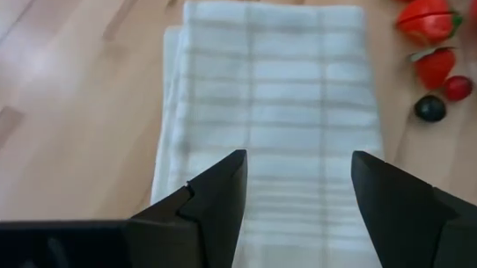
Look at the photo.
Depth-wise, along the approach, the dark berry seen at (429, 105) lies in front of the fingers by 133 mm.
To reach the cloth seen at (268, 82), the hand has to go left.
Measured sideways from the fingers, the position of the dark berry seen at (429, 105) is 121 mm right.
The distance between the lens and the cloth is 241 mm.
